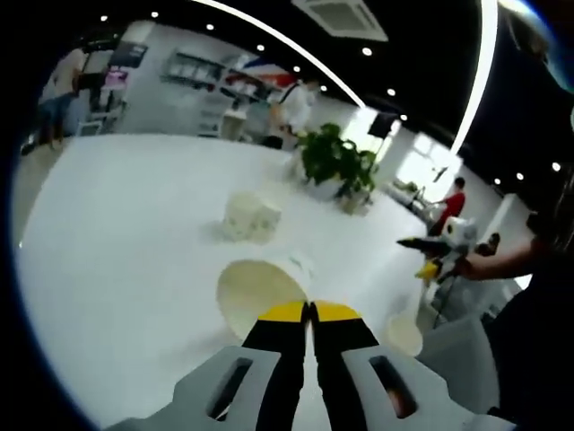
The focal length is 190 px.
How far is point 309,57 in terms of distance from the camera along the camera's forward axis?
2.97 meters

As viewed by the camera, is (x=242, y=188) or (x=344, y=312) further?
(x=242, y=188)

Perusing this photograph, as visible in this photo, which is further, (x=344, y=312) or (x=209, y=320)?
(x=209, y=320)

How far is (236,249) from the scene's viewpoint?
35.3 centimetres

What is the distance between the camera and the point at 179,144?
657mm

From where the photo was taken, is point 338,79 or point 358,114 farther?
point 358,114

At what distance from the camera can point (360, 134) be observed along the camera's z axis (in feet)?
17.45

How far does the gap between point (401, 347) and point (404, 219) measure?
130.1cm

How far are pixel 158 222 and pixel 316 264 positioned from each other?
0.35 meters

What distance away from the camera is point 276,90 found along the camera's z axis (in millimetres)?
4820

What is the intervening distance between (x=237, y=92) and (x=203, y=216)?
5.09 meters

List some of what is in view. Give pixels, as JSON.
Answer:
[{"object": "white table", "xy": [117, 233]}, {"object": "paper cup", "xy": [260, 292]}]

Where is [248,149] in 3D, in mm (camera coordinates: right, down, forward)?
(-316, -394, 1003)

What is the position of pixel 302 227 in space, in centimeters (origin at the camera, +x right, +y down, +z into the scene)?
(-0.5, 2.4, 53.8)

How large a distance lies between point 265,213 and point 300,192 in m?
0.41

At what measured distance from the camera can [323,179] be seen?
2.504ft

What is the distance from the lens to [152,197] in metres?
0.34

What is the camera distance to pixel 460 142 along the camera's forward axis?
10.021 ft
